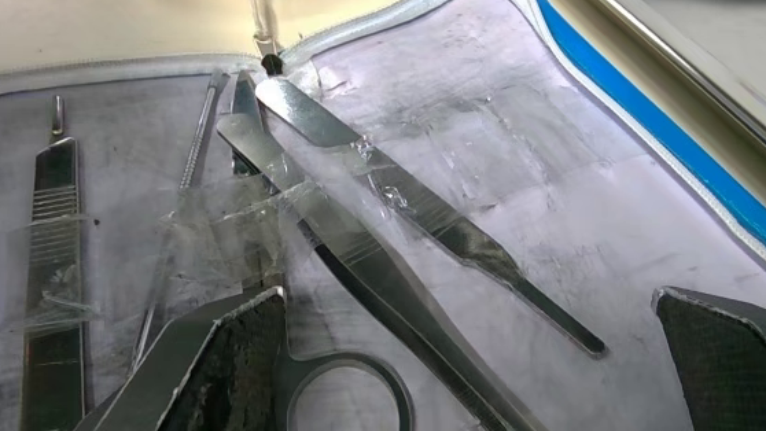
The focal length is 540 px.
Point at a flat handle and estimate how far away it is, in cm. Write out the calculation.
Location: (48, 264)
Opposite edges: (25, 317), (87, 319)
Size in the image = sqrt((87 - 25)^2 + (319 - 317)^2) = 62 px
Physical size: about 1.2 cm
Distance = focal length * physical size / size in the image = 540 * 1.2 / 62 = 10.5 cm
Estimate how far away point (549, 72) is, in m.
0.155
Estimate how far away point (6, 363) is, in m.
0.098
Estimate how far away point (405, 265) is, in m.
0.116
